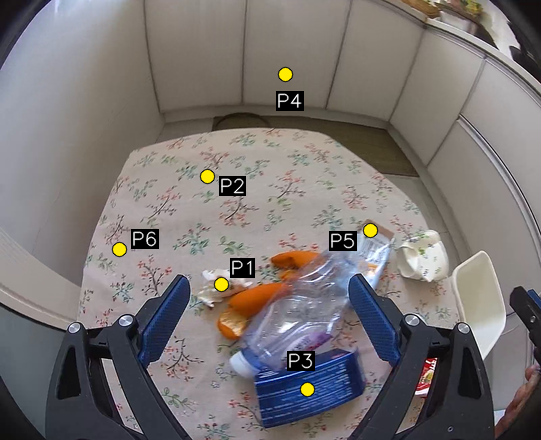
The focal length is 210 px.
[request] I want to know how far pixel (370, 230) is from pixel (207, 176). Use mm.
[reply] About 266 millimeters.
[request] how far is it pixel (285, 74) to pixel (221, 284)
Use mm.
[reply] About 870 millimeters.
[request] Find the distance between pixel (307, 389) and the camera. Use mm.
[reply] About 152 millimeters.
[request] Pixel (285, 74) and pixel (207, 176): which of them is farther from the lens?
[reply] Pixel (285, 74).
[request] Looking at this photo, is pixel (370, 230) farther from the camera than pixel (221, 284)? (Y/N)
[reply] Y.
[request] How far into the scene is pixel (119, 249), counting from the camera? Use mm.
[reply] About 252 millimeters.
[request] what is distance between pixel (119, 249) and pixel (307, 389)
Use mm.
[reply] About 306 millimeters.
